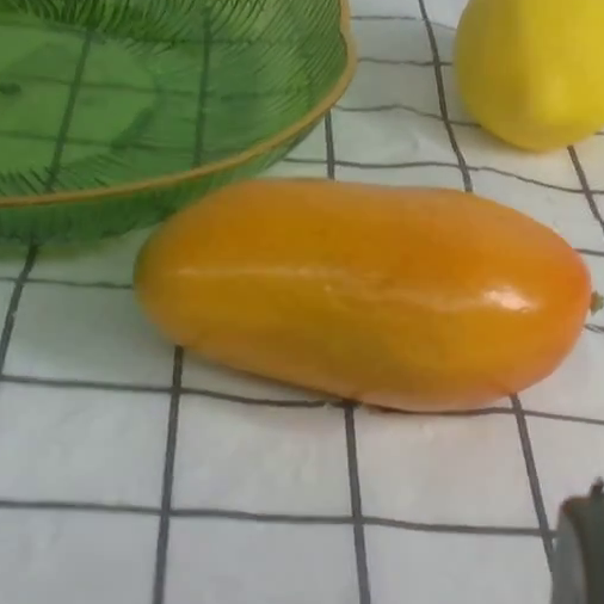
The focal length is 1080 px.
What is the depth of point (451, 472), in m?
0.28
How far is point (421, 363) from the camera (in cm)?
26.7
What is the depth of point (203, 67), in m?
0.42
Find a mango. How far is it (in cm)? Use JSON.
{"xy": [361, 288], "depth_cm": 26.5}
